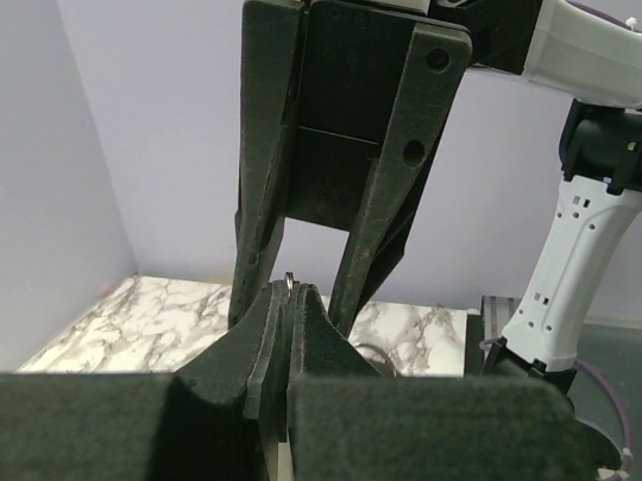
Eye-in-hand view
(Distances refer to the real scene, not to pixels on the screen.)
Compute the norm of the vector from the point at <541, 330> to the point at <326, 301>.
about 46.8 centimeters
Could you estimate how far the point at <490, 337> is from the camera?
about 74.9 centimeters
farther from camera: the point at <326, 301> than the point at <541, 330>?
yes
